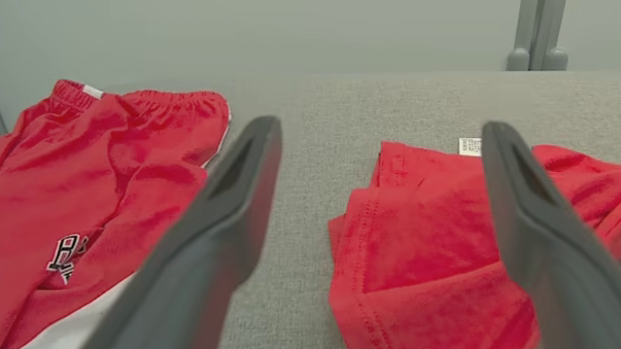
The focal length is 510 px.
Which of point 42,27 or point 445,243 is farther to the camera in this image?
point 42,27

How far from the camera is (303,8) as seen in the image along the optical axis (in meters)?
0.835

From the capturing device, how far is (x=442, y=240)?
272mm

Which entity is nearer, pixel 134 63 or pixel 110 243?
pixel 110 243

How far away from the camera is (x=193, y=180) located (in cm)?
35.0

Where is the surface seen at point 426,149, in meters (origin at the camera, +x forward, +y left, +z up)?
(0.367, -0.087, 0.019)

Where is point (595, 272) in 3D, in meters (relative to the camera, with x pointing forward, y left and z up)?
(0.069, -0.040, -0.014)

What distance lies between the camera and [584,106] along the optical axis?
1.395ft

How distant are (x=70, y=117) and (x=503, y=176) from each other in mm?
425

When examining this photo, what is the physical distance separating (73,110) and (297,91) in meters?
0.193

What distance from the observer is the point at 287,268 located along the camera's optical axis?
1.008 feet

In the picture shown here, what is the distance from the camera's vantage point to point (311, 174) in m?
0.373

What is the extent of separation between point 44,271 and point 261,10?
0.659m

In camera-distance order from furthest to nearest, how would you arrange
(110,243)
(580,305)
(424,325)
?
(110,243) → (424,325) → (580,305)

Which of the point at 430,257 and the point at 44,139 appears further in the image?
the point at 44,139

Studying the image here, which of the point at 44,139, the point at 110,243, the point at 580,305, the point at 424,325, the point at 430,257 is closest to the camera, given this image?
the point at 580,305

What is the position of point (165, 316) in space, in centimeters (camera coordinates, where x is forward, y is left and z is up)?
(6.8, 1.8, -1.8)

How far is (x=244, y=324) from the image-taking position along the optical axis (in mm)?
281

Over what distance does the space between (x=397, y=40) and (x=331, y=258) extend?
635 millimetres

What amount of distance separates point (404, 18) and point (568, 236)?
81.7 cm

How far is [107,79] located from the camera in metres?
0.926

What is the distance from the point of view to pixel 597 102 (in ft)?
1.414

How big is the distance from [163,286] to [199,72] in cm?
87.9
